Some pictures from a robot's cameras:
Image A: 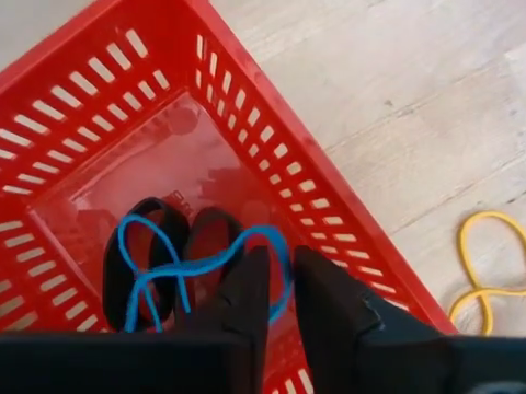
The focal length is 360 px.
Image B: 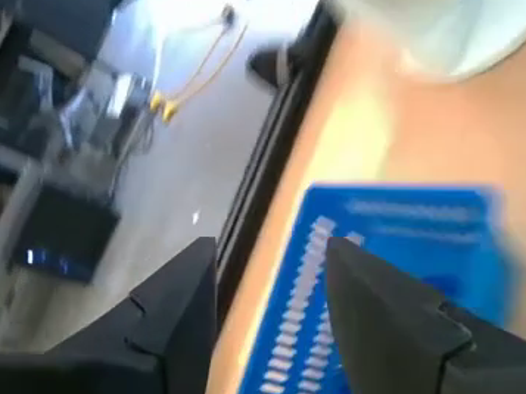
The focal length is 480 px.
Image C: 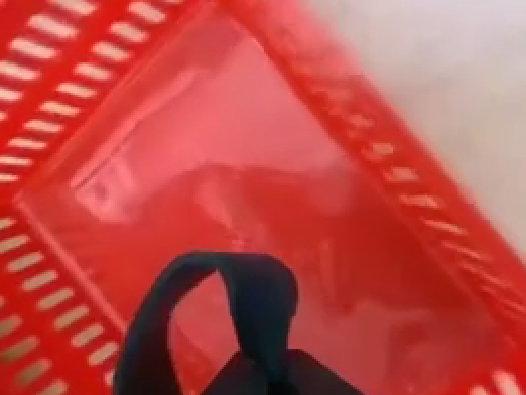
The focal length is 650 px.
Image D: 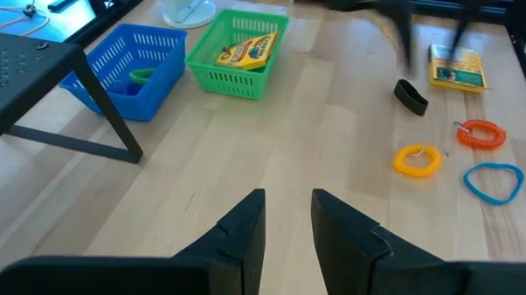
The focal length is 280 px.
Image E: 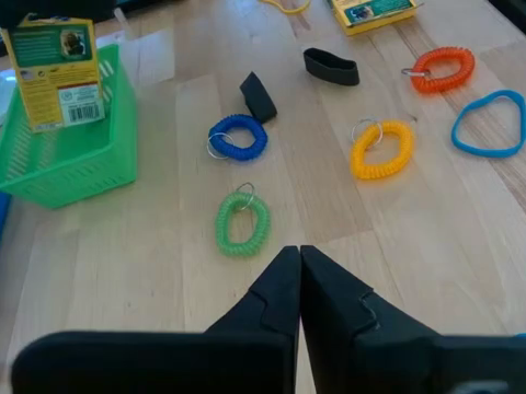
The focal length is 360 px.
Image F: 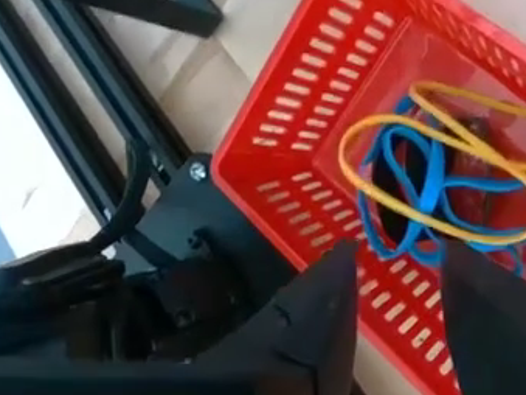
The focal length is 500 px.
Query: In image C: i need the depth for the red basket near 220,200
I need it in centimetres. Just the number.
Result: 18.5
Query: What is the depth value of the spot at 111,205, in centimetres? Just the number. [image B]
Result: 285.6
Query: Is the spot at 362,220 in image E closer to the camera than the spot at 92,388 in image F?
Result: no
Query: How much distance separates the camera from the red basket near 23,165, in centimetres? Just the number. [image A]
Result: 12.3
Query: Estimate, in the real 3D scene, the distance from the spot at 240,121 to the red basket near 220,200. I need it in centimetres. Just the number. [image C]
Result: 2.2
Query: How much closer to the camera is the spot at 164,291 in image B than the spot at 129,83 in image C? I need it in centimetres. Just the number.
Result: 11.1
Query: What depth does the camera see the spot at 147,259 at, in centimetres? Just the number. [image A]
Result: 13.9
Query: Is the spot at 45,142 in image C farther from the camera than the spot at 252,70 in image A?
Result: yes
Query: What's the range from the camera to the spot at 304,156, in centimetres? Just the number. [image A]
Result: 10.1
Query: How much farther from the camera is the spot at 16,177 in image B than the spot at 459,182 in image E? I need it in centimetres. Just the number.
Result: 245.5
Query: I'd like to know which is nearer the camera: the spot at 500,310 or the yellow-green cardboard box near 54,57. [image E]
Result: spot at 500,310
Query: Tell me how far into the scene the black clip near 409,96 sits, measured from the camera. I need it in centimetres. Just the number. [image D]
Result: 38.7
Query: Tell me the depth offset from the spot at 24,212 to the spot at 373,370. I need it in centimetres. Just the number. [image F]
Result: -17.0
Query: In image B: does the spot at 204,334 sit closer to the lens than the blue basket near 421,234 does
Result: yes
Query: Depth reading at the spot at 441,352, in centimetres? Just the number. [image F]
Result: 19.0
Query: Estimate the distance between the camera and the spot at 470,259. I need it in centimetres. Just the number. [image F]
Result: 9.0
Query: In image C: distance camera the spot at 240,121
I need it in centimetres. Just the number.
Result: 18.2
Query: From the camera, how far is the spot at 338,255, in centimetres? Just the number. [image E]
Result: 24.1
